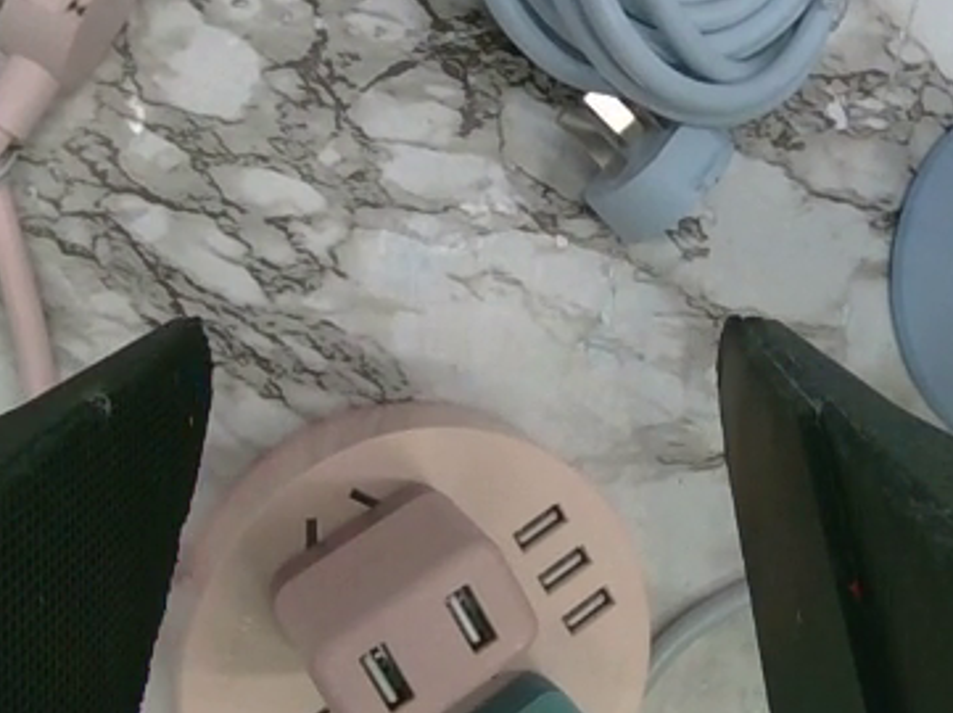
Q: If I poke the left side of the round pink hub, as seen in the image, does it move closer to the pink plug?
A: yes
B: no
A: A
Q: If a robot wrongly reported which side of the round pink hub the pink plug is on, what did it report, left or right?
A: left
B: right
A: A
